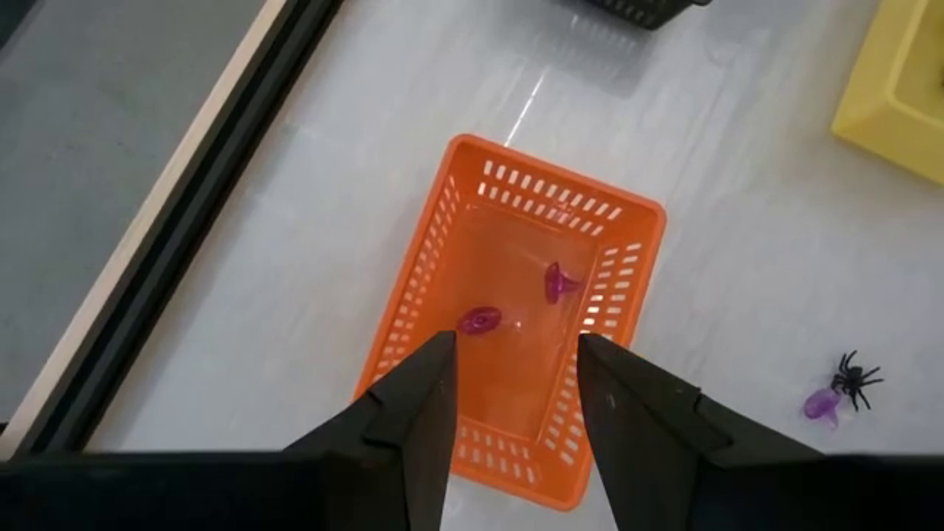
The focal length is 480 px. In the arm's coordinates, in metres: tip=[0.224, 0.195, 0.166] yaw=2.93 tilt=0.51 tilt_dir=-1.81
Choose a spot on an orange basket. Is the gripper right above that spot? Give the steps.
Orange basket: at (515, 332)
Going straight down, the gripper lands at: (489, 349)
Offset right in the picture ≈ 0.014 m
Offset up in the picture ≈ 0.009 m
Picture right, in the arm's axes = (cos(yaw), sin(yaw)) = (cos(2.93), sin(2.93)) = (-0.978, 0.210)
Picture up, in the arm's axes = (-sin(yaw), cos(yaw)) = (-0.210, -0.978)
Move = offset right × picture right + offset up × picture up = 0.014 × (-0.978, 0.210) + 0.009 × (-0.210, -0.978) = (-0.016, -0.006) m
New position = tip + move = (0.224, 0.195) + (-0.016, -0.006) = (0.208, 0.189) m
Distance to move = √((-0.016)² + (-0.006)²) = 0.017 m
Lined up (within 0.02 m)? 0.017 < 0.02, so yes
